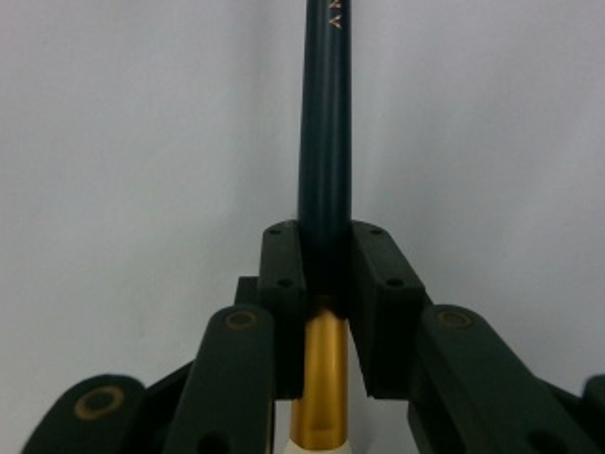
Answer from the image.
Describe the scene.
A black robotic gripper holds a slim item with a dark handle and a gold metal section, with something whitish just visible at the bottom edge. The handle has some gold lettering near the top of the view. The background is a plain, pale grey surface.
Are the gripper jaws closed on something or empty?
The jaws are closed around a slim, dark-handled object.
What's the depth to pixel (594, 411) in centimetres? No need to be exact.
approx. 5 cm
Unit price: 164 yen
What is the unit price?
164 yen
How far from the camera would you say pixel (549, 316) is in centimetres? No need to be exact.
approx. 14 cm
